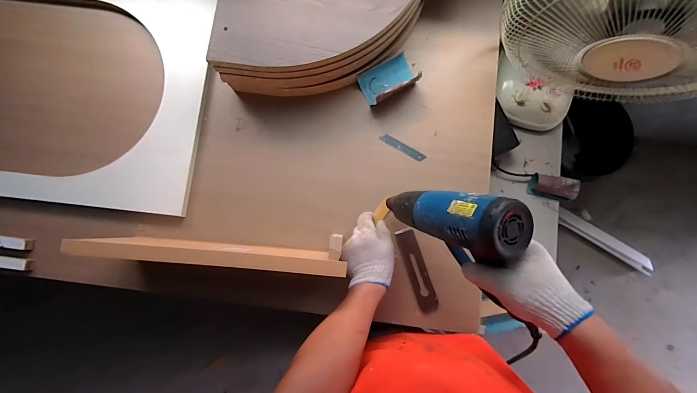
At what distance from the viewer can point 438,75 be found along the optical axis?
2.159ft

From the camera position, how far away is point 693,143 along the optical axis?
143.1 cm

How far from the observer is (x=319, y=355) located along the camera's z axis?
15.79 inches

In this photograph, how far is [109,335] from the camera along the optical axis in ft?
4.247

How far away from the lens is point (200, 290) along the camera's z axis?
1.601 metres

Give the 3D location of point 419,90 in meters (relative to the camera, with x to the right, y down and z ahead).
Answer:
(0.150, -0.223, 0.656)

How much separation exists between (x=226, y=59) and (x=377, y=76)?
0.295 m

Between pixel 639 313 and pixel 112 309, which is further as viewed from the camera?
pixel 639 313

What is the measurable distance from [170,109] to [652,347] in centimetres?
206.2

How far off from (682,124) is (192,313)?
2.487 metres

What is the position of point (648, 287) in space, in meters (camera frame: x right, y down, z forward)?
(1.355, 0.410, 1.402)

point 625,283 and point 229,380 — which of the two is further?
point 229,380

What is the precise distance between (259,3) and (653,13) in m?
0.644

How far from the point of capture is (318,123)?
67.1cm

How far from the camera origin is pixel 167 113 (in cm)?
66.3

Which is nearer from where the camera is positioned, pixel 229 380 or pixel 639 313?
pixel 639 313

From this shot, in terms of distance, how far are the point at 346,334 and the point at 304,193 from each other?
0.324 metres

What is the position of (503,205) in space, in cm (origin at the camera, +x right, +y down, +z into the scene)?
(17.2, 1.0, 34.4)

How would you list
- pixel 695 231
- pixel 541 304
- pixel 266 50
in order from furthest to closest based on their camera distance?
pixel 695 231
pixel 266 50
pixel 541 304

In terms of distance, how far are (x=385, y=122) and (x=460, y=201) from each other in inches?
12.30

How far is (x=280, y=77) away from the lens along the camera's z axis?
1.887ft

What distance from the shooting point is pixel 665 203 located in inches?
62.06

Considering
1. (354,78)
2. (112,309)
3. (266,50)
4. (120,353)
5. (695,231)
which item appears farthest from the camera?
(695,231)
